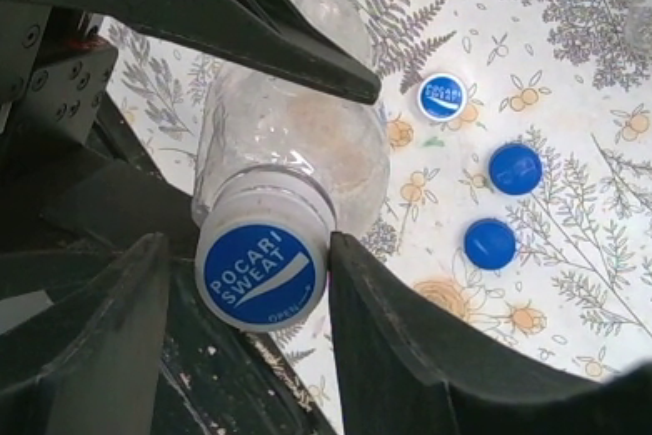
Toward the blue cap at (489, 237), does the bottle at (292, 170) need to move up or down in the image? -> Down
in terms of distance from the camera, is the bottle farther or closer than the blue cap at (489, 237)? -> Closer
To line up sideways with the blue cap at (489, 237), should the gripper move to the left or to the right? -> Right
